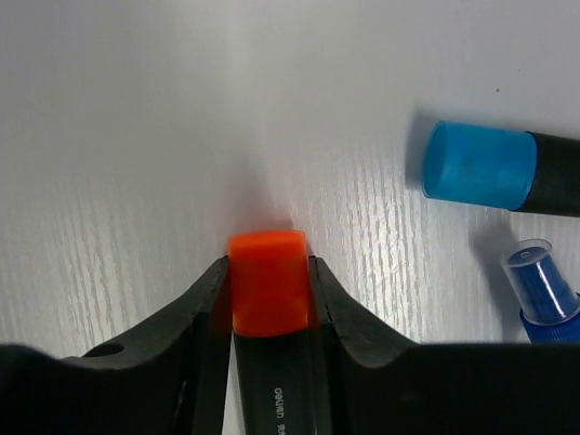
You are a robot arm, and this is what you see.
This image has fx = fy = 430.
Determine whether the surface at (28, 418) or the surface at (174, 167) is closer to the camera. The closer one is the surface at (28, 418).
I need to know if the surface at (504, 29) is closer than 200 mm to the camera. yes
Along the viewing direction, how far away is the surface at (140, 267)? The camera is 148 mm from the surface at (140, 267).
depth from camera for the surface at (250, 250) 135 mm, roughly.
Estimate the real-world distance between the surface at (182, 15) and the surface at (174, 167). I'd say 48 mm.
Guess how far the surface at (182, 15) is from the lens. That's 133 mm.
